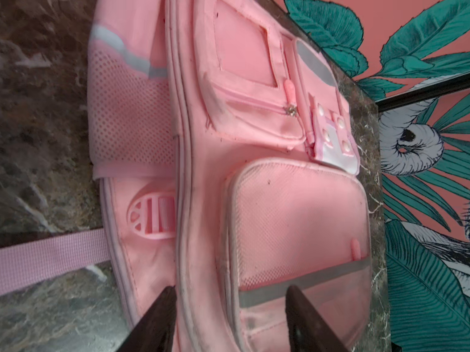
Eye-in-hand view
Q1. For horizontal alignment with the stationary gripper, must the bag at (259,105) be moved to the left? Reply YES or NO.
A1. YES

Q2. Camera directions only: what left/right, up/down and forward/back move takes the bag at (259,105) to the pink strap at (19,272)? [inches]
A2. left: 6.7 in, then down: 4.8 in, then back: 1.8 in

